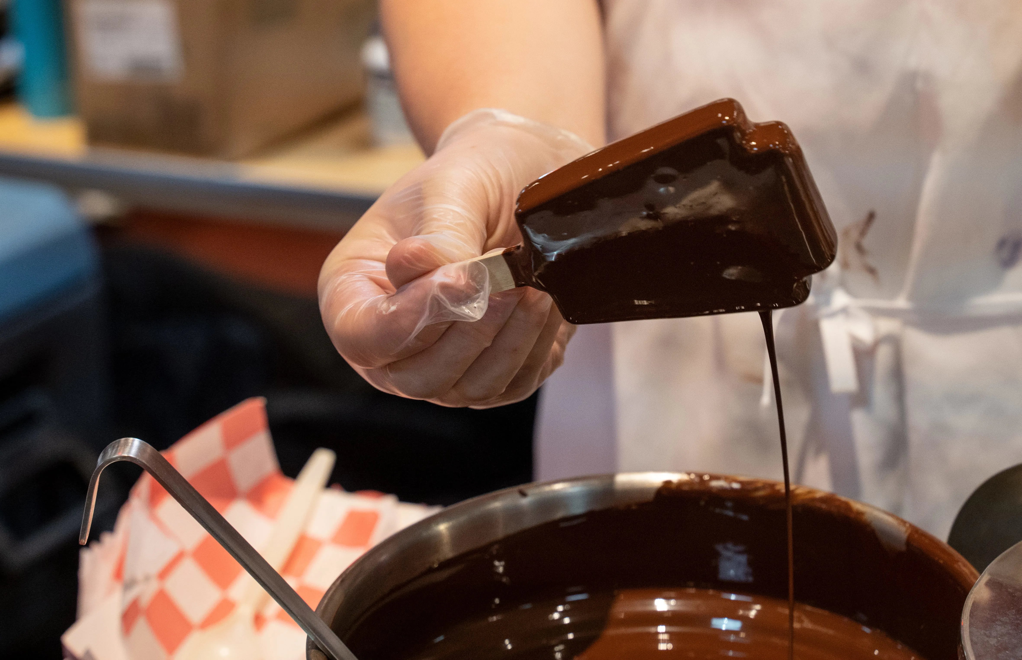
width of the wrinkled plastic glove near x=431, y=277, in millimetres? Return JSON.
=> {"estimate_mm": 110}
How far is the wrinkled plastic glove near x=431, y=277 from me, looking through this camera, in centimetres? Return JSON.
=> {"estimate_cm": 49.3}
